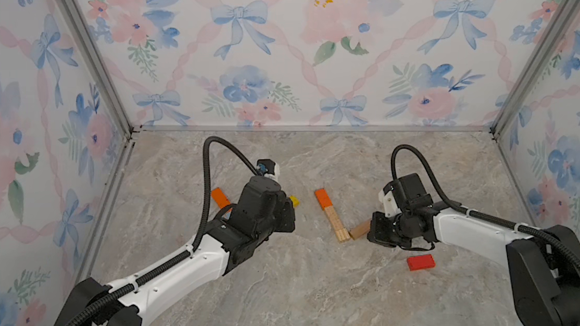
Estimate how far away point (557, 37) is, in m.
0.983
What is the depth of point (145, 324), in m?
0.466
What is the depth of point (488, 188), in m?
1.093
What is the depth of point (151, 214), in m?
1.036
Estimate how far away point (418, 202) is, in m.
0.775
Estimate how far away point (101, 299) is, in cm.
43.5
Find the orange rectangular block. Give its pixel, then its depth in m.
(325, 200), 1.059 m
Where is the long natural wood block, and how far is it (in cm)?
(338, 226), 100.3 cm
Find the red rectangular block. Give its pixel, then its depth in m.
(421, 262), 0.949 m
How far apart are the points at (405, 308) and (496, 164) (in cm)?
54.4
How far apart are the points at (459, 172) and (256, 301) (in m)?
0.686
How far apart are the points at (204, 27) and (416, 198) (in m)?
0.679
